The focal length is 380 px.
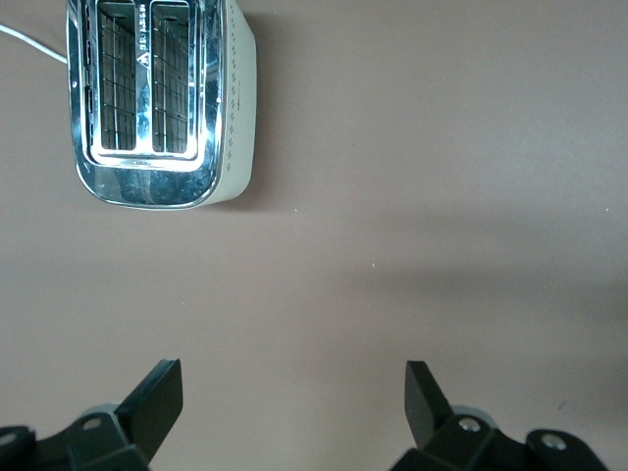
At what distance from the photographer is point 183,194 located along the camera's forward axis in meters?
0.38

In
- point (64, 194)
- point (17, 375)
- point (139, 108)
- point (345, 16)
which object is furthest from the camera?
point (17, 375)

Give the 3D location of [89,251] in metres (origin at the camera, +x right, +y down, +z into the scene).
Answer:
(-0.349, 0.018, 0.580)

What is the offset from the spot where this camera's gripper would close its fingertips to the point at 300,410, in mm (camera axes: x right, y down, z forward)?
(-16, 213, 447)

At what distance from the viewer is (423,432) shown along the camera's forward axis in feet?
0.42

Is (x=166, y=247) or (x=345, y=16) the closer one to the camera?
(x=345, y=16)

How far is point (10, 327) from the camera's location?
605 millimetres

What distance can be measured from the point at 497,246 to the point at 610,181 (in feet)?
0.59

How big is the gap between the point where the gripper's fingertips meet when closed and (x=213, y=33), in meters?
0.33

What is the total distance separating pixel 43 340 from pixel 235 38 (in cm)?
55.7

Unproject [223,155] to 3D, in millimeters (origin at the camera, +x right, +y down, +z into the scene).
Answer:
(-94, -85, 382)

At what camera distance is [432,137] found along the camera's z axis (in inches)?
21.05

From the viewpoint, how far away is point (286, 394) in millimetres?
607

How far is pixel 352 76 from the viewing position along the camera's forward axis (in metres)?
0.53

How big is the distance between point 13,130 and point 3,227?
0.486ft

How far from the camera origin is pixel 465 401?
0.60 meters

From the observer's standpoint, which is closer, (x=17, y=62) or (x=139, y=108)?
(x=139, y=108)

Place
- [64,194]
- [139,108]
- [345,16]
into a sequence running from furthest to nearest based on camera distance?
[64,194] > [345,16] > [139,108]

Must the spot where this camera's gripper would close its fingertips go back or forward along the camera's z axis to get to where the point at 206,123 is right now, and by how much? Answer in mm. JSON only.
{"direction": "forward", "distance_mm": 206}

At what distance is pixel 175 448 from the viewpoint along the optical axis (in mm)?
631

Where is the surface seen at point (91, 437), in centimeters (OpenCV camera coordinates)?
(-6.0, 5.2, 10.0)

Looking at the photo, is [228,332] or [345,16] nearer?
[345,16]

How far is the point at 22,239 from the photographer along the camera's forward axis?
0.58 metres

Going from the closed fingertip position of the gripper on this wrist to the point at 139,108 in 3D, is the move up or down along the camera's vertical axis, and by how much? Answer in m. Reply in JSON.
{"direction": "up", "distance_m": 0.192}

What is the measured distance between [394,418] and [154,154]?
523 mm

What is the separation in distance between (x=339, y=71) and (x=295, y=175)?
6.10 inches

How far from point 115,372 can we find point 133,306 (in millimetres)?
119
